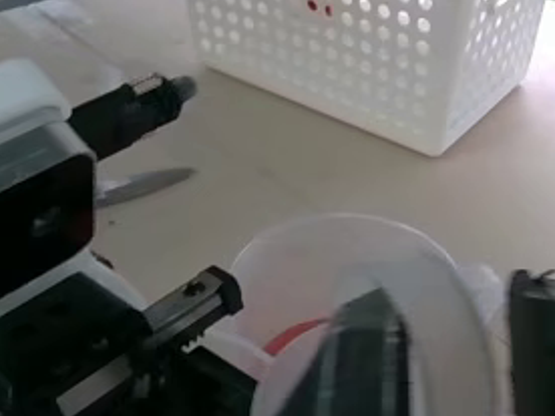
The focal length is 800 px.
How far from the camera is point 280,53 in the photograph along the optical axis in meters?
0.554

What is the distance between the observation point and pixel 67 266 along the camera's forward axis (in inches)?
8.24

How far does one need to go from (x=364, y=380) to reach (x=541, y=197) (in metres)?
0.422

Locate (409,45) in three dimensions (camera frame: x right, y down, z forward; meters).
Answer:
(0.078, -0.097, 0.473)

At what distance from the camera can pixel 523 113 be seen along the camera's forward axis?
21.01 inches

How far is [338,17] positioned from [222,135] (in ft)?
0.360

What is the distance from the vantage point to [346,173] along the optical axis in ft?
1.639

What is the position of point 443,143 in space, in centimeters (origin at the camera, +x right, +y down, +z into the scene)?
(10.5, -4.1, 49.9)

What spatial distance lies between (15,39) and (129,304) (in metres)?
0.493

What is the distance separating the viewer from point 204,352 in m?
0.217

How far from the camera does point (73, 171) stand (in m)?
0.185

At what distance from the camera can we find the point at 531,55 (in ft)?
1.931

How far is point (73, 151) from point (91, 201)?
19mm

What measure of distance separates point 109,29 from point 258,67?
0.150 meters

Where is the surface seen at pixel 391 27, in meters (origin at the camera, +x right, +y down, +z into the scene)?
(0.067, -0.107, 0.475)

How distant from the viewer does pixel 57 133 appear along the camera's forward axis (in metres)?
0.183

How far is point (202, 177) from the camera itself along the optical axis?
504mm
